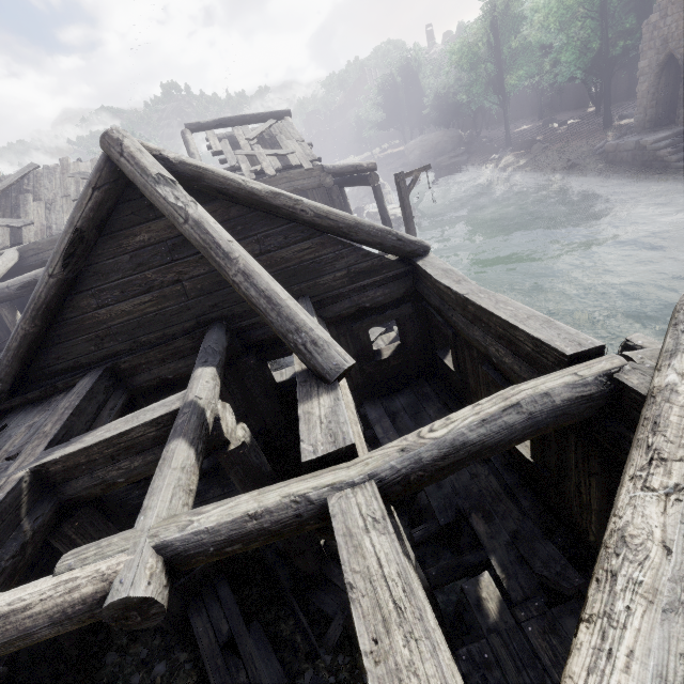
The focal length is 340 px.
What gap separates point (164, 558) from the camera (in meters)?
2.62

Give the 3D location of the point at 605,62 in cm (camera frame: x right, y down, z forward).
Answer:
(1938, -2056, 2516)

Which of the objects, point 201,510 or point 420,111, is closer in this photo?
point 201,510

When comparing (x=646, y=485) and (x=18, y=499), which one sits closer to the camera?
(x=646, y=485)

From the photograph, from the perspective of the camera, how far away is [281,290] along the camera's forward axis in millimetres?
4121

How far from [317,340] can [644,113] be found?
100ft

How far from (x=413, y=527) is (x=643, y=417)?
6.22m

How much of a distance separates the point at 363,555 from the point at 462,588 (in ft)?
10.8

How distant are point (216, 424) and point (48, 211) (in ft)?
47.8

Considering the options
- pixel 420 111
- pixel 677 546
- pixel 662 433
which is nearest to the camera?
pixel 677 546

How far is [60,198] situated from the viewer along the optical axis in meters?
13.6

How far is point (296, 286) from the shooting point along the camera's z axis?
6473 mm

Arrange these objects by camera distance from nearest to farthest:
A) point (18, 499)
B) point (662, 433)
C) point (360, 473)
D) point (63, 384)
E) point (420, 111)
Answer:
point (662, 433) → point (360, 473) → point (18, 499) → point (63, 384) → point (420, 111)

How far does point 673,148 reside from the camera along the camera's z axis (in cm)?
1922

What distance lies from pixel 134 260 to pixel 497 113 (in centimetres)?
6491

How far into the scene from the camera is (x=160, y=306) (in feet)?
20.3

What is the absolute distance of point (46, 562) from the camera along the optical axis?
21.8ft

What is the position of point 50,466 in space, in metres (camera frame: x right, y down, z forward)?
(-3.58, 1.53, 4.21)

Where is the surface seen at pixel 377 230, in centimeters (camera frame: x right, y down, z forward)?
(65, -201, 616)

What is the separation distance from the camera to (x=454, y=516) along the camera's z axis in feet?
17.3

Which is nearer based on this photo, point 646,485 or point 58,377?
point 646,485

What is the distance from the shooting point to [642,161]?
20766mm

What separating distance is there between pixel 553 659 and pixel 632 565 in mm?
3457
